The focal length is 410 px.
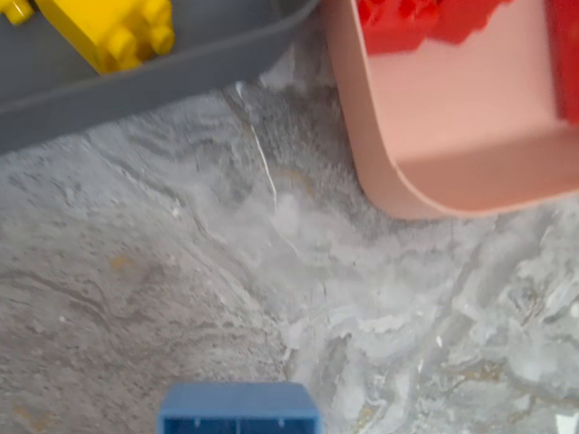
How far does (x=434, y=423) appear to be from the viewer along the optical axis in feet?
0.53

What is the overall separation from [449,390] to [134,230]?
136mm

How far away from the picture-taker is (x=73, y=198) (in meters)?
0.15

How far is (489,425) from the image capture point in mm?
166

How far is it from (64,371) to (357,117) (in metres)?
0.14

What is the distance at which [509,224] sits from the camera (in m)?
0.18

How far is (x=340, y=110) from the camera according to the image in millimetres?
179

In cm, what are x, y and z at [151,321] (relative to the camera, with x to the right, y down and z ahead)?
(-5.3, 3.7, 14.8)

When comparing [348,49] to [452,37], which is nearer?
[348,49]

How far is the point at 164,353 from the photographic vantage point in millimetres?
147

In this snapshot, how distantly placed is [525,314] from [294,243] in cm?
9.8

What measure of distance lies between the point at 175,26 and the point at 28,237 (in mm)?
96

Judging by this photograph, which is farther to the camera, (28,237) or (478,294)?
(478,294)

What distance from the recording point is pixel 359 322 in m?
0.16

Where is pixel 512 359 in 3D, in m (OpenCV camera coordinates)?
(0.088, 0.054, 0.173)

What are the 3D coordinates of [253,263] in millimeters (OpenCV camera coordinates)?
(-15, 18, 160)

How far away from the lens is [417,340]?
0.17 metres

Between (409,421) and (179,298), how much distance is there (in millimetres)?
100

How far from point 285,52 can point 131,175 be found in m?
0.07

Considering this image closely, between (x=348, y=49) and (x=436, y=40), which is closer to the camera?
(x=348, y=49)

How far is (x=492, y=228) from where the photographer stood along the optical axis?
0.18 metres
